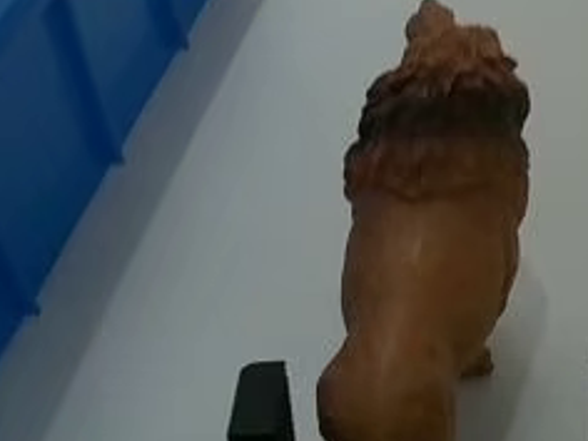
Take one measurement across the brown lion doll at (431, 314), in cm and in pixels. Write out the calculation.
Real size ~ 2.7 cm
Endpoints: (342, 304), (498, 322)
Size in the image = sqrt((498 - 342)**2 + (322 - 304)**2) = 157 px
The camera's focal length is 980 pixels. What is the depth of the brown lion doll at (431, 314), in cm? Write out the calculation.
Distance = focal length * real size / size in the image = 980 * 2.7 / 157 = 16.9 cm
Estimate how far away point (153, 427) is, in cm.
19.6
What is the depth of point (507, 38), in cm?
28.6
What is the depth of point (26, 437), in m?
0.194
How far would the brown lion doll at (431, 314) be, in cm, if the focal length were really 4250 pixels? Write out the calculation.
Distance = focal length * real size / size in the image = 4250 * 2.7 / 157 = 73.1 cm
